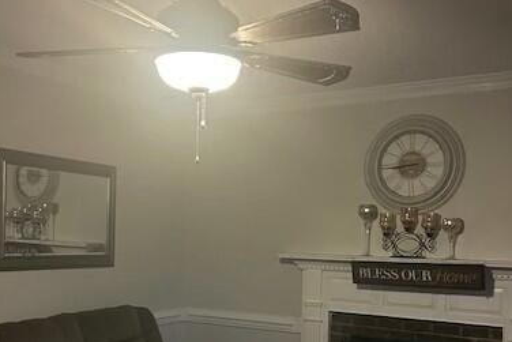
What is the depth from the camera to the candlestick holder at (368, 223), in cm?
464.1
